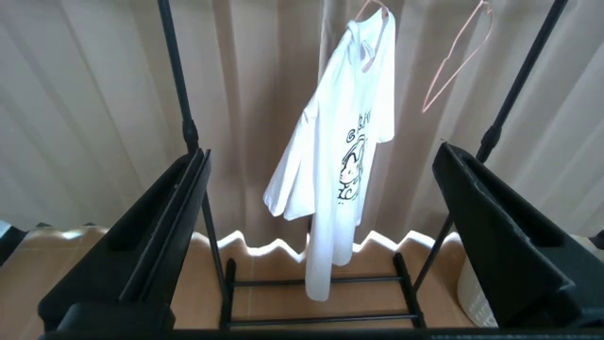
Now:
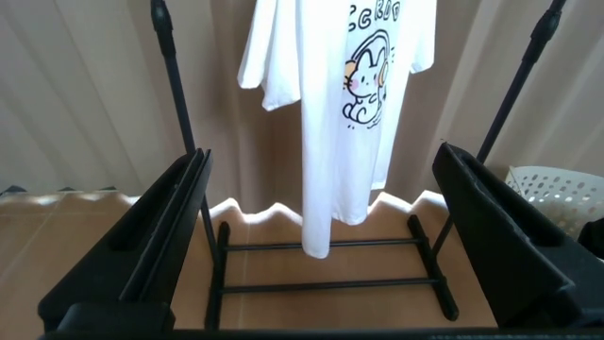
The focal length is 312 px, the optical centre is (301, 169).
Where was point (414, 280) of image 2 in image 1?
[397, 316]
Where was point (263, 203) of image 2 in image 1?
[266, 238]
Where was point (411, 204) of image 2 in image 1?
[398, 243]
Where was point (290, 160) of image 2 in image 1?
hidden
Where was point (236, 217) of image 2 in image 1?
[241, 251]
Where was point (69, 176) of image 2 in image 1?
[93, 216]
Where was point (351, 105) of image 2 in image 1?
[341, 190]
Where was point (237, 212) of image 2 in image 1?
[242, 245]
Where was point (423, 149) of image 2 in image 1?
[406, 201]
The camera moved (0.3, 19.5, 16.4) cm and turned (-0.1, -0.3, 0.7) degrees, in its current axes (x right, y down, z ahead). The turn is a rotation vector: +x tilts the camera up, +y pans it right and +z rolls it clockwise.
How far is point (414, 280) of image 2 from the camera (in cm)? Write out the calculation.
In image 1: (397, 316)
Lens distortion: small
Corrected for the turn = (397, 316) rotated by (0.1, 0.3, -0.7) degrees = (401, 314)
Shift in y = 314 - 280 = 34 px
Pixels from centre = 314 - 169 = 145 px
Depth = (focal length × move down - pixels from centre × move ahead) / shift = (312 × 19.5 - 145 × 16.4) / 34 = (6084 - 2378) / 34 = 3706 / 34 = 109.0 cm
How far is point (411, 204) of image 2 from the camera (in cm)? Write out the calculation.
In image 1: (398, 243)
Lens distortion: small
Corrected for the turn = (398, 243) rotated by (0.1, 0.3, -0.7) degrees = (401, 241)
Shift in y = 241 - 204 = 37 px
Pixels from centre = 241 - 169 = 72 px
Depth = (focal length × move down - pixels from centre × move ahead) / shift = (312 × 19.5 - 72 × 16.4) / 37 = (6084 - 1180.8) / 37 = 4903.2 / 37 = 132.5 cm
